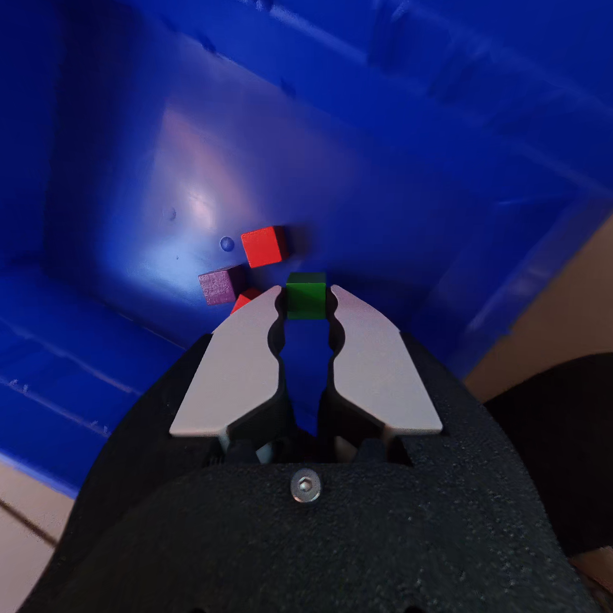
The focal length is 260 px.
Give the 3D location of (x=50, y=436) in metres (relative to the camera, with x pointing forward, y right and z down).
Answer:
(0.122, -0.121, 0.062)

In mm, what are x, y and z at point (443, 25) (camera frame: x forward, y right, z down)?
(63, 34, -69)

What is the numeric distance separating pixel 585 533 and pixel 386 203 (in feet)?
0.846

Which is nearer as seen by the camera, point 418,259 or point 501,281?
point 501,281

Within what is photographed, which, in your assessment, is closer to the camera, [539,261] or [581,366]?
[539,261]

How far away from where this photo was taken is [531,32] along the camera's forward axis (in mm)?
56

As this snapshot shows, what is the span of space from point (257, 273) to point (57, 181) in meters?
0.150

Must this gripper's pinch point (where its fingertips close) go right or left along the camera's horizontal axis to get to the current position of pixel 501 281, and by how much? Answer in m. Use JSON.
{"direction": "right", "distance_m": 0.084}

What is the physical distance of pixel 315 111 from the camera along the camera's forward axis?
13.9 centimetres

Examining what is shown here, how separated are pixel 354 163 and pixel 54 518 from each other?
1.584ft

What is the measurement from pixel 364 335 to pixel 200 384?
5.6 cm

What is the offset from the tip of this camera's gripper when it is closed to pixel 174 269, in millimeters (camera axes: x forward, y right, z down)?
(37, -93, -17)

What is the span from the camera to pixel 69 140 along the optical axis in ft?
0.541

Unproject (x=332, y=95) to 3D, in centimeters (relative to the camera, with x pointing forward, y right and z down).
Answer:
(11.9, 1.2, -9.7)

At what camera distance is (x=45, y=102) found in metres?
0.154

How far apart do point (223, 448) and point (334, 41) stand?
13.1 centimetres

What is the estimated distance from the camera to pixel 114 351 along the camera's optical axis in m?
0.172

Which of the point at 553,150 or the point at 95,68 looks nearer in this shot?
the point at 553,150

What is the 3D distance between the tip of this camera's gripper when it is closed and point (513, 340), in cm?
13.6

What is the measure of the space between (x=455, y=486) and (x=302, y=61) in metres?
0.150

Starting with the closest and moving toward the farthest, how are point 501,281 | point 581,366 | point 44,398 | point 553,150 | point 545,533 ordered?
point 545,533 < point 553,150 < point 501,281 < point 44,398 < point 581,366

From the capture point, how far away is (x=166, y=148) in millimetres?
158

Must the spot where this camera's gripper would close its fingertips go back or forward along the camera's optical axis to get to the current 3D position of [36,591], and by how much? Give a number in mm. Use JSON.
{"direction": "back", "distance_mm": 103}

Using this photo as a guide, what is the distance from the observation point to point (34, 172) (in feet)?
0.546

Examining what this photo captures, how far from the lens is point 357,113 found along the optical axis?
0.402ft

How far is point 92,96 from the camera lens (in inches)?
6.08

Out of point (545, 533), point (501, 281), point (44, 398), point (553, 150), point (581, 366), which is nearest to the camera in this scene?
point (545, 533)
